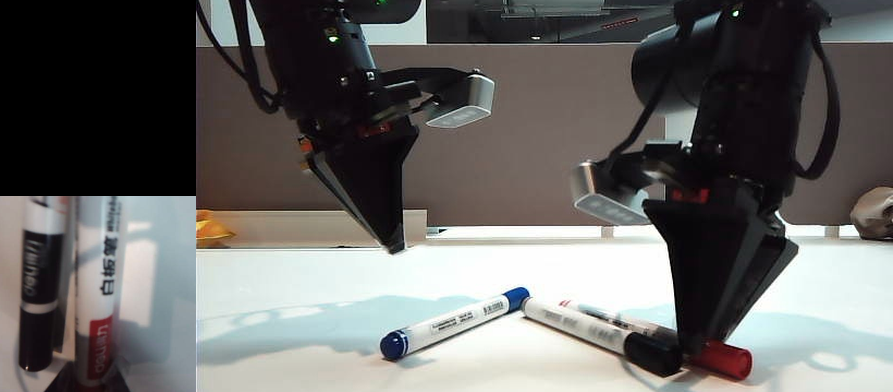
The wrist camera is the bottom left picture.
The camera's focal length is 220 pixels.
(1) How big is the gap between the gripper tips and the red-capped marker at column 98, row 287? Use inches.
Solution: 1.6 in.
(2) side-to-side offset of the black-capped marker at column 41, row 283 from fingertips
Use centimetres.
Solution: Left: 1.7 cm.
